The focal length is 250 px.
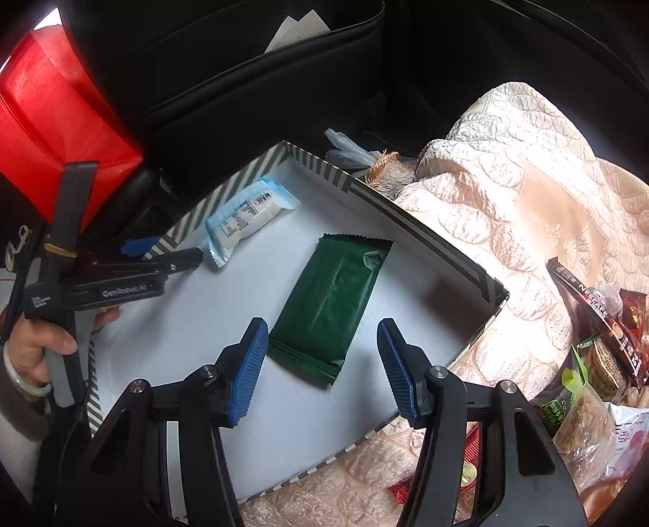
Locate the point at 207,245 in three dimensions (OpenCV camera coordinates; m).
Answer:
(-0.103, -0.018, 0.210)

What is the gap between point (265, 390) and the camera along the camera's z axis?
0.140 meters

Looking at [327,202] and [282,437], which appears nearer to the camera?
[282,437]

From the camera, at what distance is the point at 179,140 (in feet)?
0.729

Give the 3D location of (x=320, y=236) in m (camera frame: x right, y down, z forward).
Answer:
(0.000, -0.021, 0.183)

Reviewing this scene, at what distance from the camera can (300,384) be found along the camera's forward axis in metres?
0.138

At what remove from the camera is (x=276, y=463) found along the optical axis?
0.115 meters

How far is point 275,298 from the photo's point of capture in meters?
0.170

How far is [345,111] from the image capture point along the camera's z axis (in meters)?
0.364

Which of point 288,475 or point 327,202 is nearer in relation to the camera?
point 288,475

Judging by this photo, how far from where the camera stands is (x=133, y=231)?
255 mm

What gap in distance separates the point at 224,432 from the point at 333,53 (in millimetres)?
425

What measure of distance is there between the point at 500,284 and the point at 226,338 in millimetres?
178

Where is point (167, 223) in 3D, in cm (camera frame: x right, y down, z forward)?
(-17.7, -4.8, 24.6)

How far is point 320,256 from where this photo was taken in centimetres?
17.0

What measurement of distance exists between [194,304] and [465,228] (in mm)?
215

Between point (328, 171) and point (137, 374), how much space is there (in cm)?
24.8

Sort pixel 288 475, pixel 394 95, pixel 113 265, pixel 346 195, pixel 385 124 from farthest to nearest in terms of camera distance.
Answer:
pixel 385 124
pixel 394 95
pixel 346 195
pixel 113 265
pixel 288 475

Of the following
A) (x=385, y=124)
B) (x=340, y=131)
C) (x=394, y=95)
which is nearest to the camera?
(x=340, y=131)

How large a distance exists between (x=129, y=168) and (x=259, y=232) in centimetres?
19.8

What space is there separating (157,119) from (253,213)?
0.160 metres

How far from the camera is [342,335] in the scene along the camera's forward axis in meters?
0.140
